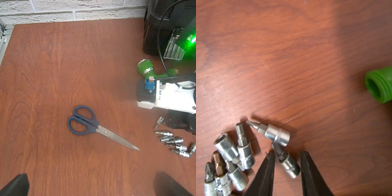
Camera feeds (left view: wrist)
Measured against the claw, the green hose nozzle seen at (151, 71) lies right.
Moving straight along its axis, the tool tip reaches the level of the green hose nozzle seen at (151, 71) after 11 in.
